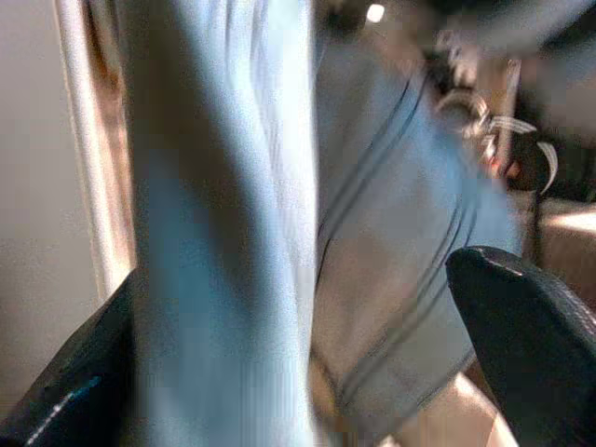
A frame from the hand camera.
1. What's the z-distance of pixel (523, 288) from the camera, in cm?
Somewhere near 7.4cm.
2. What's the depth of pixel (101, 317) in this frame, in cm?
Around 6.7cm.
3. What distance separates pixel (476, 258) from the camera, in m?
Estimated at 0.090m.
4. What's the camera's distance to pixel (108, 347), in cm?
About 6.1cm.
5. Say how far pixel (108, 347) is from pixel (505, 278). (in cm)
Around 7.7cm, point to point.
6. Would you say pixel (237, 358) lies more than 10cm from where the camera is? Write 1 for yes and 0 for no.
0
